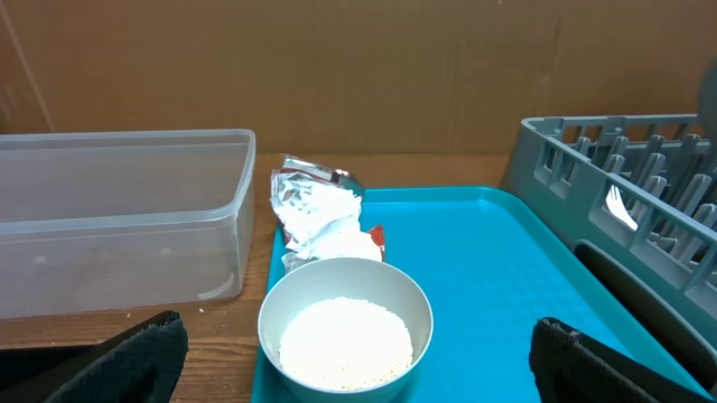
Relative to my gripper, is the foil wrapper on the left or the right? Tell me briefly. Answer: Measured against the claw, the foil wrapper lies left.
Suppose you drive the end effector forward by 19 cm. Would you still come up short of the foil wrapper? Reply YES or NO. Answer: YES
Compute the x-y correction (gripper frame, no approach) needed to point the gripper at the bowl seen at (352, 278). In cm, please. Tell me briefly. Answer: Move 0.6 cm left and 11.7 cm down.
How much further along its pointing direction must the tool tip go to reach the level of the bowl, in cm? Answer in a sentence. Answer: Along the gripper's pointing direction, the bowl lies ahead of the fingertips by 17.4 cm.
